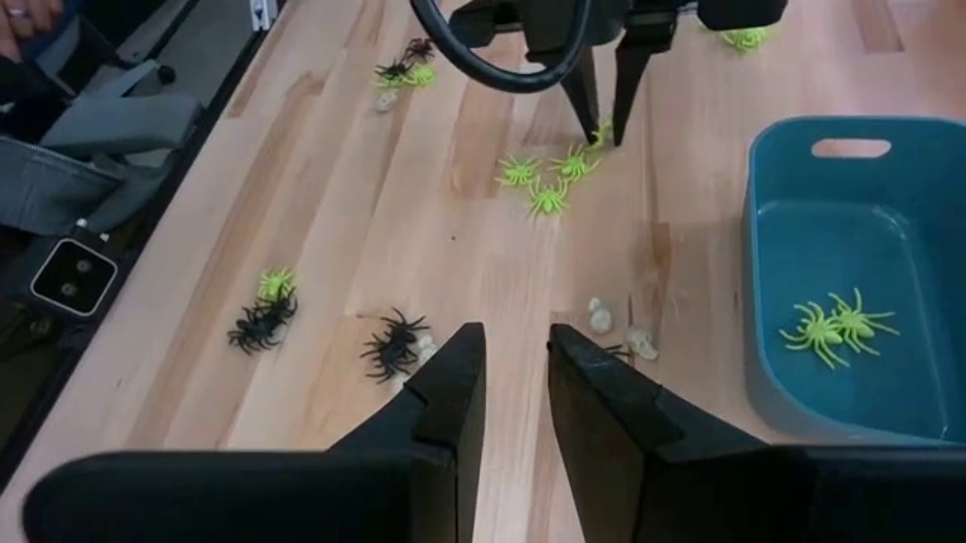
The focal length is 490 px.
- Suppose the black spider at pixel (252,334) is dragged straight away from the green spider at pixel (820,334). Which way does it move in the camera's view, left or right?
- left
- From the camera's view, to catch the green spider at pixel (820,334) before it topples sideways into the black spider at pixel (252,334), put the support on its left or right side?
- left
